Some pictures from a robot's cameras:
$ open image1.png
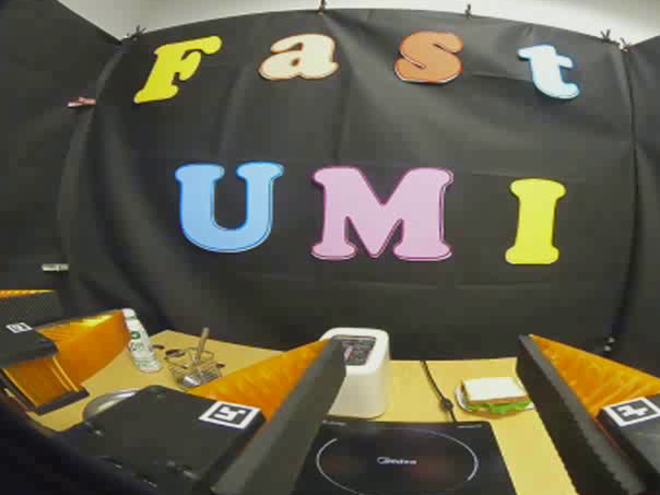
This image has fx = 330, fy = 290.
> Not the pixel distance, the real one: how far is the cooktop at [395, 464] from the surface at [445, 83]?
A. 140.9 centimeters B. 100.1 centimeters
B
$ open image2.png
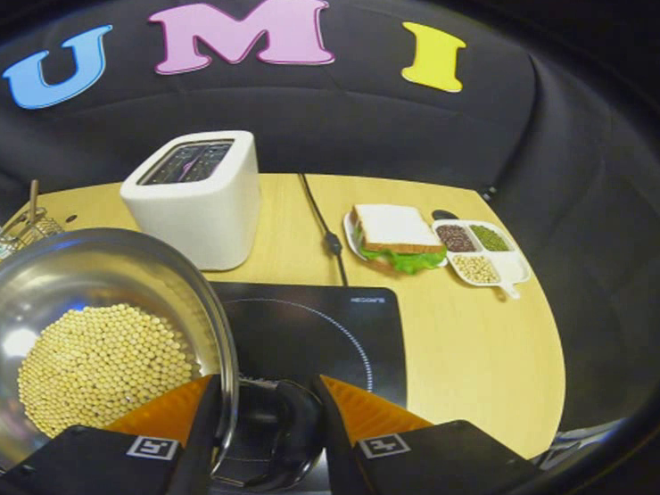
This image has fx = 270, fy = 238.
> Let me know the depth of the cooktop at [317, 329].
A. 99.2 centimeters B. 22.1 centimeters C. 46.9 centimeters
B
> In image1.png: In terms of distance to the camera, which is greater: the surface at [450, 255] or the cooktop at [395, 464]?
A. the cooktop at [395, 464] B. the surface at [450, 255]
B
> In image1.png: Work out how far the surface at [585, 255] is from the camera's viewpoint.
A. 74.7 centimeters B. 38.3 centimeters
A
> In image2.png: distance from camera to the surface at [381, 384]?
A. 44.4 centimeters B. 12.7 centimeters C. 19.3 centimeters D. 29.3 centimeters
C
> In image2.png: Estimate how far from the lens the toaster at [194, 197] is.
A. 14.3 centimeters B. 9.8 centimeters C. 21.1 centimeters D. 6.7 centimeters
C
